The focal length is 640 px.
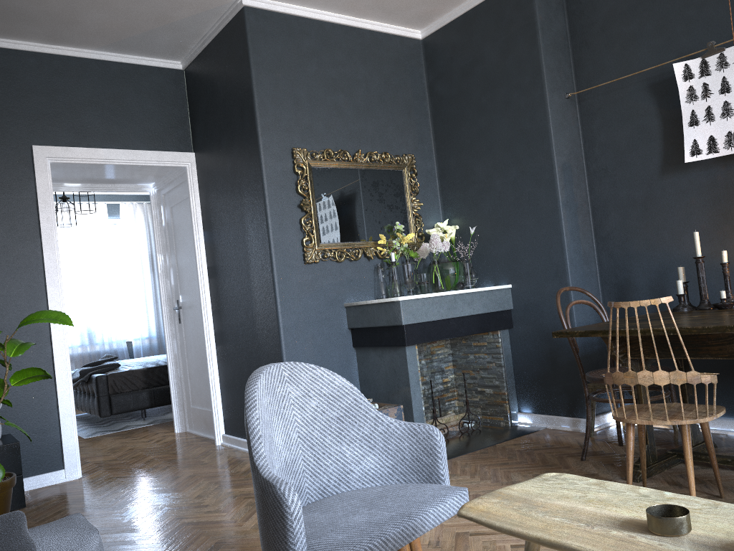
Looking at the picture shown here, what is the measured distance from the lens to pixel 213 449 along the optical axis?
4752 mm

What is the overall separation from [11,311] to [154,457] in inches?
56.7

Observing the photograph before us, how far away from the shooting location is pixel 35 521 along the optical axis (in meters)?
3.39

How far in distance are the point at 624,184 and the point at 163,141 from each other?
333 centimetres

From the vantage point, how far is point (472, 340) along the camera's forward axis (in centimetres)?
460

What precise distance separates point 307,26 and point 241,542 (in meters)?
3.31

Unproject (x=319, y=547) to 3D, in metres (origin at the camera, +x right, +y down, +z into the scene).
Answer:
(-0.11, 0.60, 1.47)

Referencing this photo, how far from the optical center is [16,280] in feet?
13.8

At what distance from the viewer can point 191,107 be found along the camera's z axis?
4.96 metres

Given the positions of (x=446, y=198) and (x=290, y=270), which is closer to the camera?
(x=290, y=270)

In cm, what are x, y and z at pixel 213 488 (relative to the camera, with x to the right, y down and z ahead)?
(-88, 116, 364)

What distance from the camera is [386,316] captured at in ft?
13.0

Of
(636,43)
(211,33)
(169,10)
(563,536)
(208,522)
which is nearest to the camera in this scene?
(563,536)

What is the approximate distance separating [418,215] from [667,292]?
5.85 feet

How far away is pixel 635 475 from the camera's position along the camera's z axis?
2.93 m

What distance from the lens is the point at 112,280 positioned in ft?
29.2

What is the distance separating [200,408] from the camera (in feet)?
17.7

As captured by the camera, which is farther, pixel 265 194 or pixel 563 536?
pixel 265 194

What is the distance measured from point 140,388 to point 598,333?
16.3ft

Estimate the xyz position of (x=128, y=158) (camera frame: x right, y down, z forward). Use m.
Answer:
(-1.75, -0.94, 4.67)

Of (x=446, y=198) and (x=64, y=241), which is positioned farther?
(x=64, y=241)

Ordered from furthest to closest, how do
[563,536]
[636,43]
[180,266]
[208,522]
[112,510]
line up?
[180,266], [636,43], [112,510], [208,522], [563,536]

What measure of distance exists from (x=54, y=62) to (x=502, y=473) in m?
4.04
